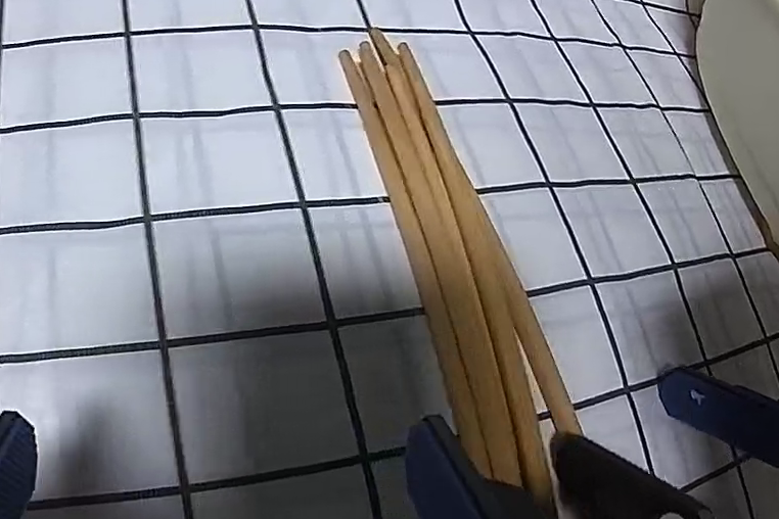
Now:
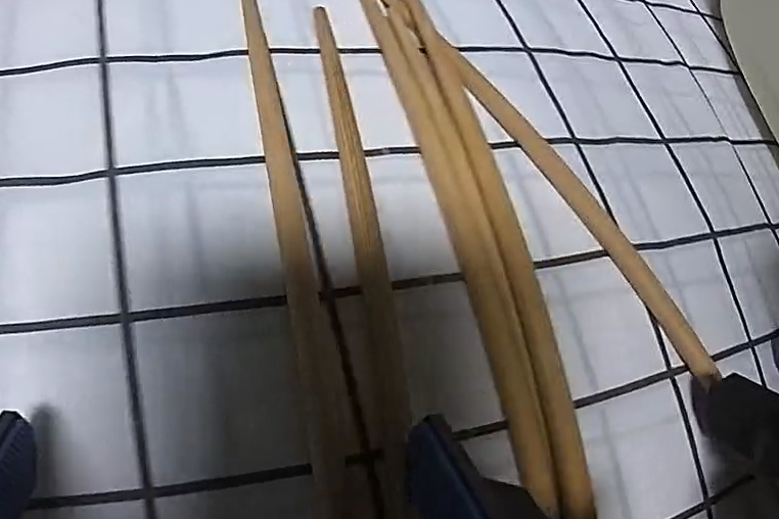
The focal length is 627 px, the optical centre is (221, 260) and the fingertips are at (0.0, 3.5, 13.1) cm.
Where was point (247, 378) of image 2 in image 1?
[269, 394]
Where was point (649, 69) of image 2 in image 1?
[623, 113]
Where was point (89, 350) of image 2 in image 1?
[131, 371]
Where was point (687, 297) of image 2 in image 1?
[646, 323]
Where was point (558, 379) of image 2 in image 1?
[526, 397]
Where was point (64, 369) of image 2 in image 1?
[111, 387]
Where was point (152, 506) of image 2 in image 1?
[188, 500]
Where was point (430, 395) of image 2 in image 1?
[420, 408]
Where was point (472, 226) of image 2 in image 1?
[455, 263]
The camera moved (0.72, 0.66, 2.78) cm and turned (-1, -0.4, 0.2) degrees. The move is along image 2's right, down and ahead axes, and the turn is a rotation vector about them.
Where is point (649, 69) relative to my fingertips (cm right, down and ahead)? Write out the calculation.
Match in image 1: (623, 113)
Lens distortion: too large to triangulate
Depth by eye ~ 19.6 cm
Right of the camera ~ 16.8 cm
Down from the camera ~ -7.5 cm
Offset = (right, down, depth) - fingertips = (16.8, -7.5, 19.6) - (0.0, 3.5, 13.1) = (16.8, -11.0, 6.5) cm
If I closed now, would that point be between the fingertips? no
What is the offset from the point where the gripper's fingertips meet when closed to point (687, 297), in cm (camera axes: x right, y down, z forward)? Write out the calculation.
Match in image 1: (646, 323)
Lens distortion: too large to triangulate
Depth by eye ~ 15.1 cm
Right of the camera ~ 14.1 cm
Down from the camera ~ 1.1 cm
Offset = (right, down, depth) - fingertips = (14.1, 1.1, 15.1) - (0.0, 3.5, 13.1) = (14.1, -2.4, 2.0) cm
If I closed now, would that point be between the fingertips? no
